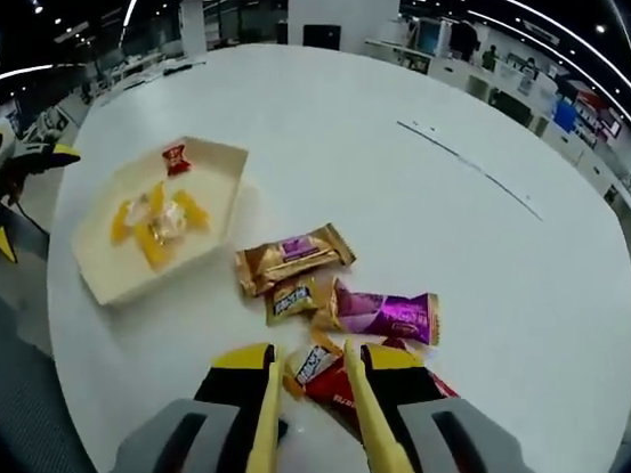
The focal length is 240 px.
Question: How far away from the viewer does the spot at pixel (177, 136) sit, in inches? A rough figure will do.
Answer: 13

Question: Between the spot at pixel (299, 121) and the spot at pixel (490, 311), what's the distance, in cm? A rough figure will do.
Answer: 36

